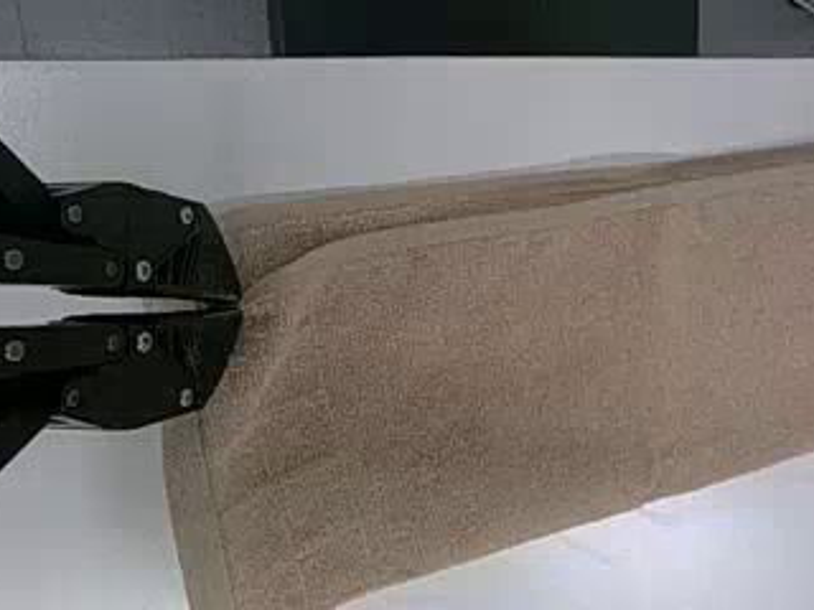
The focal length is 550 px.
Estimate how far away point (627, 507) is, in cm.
27.7
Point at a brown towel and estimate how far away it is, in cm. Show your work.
Pixel: (515, 354)
Endpoints: (546, 175), (584, 519)
Span in the image = sqrt((584 - 546)**2 + (519 - 175)**2) = 346 px
Real span ~ 16.7 cm
Depth = focal length * real span / span in the image = 550 * 16.7 / 346 = 26.5 cm
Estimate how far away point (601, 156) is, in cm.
25.7
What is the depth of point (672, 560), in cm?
30.7
